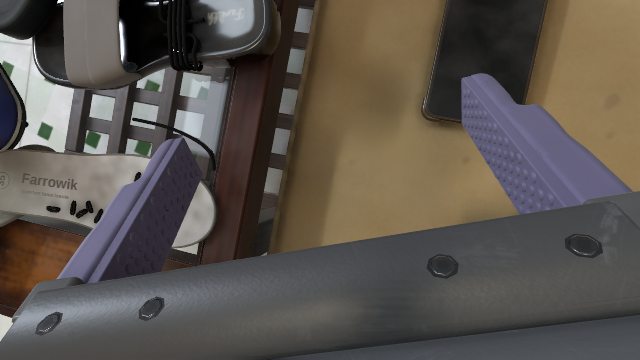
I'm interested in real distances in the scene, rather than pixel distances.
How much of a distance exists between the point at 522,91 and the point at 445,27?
0.264 ft

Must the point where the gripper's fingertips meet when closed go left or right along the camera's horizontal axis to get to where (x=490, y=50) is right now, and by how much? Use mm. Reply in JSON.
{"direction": "right", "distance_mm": 137}

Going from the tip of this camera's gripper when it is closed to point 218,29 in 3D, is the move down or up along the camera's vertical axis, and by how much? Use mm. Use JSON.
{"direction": "up", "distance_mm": 95}

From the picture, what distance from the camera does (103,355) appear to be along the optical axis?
0.060 meters

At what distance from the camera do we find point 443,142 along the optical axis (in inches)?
12.51

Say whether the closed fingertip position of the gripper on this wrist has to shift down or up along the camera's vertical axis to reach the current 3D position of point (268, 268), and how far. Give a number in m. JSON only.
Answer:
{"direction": "down", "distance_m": 0.036}

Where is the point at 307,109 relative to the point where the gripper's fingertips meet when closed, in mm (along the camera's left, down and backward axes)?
(12, -44, -189)

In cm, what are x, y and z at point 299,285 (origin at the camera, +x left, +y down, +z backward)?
(0.3, 1.8, -6.2)

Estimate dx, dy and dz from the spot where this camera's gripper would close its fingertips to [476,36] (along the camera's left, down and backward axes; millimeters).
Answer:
(-127, -96, -150)

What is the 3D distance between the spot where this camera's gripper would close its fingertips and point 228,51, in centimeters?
16.6

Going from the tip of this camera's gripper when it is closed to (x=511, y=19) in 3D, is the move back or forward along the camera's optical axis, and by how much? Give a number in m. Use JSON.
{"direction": "forward", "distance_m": 0.145}

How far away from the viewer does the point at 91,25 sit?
0.930ft

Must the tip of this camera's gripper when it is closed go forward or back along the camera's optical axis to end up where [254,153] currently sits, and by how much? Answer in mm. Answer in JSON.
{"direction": "forward", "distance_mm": 156}

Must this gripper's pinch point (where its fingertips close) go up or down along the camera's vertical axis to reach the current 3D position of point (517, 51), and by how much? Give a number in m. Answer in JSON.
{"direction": "up", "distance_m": 0.082}

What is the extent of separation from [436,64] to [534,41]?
7.6 cm

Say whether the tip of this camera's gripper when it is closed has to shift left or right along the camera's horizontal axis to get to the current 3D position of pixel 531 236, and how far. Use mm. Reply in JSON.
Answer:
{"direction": "right", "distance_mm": 33}

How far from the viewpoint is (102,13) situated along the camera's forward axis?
28.1 centimetres

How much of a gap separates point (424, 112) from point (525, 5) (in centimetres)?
11.2

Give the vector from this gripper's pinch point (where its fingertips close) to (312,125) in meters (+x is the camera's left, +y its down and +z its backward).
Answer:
(0.007, -0.029, -0.187)

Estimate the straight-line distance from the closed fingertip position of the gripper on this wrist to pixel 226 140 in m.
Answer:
0.178
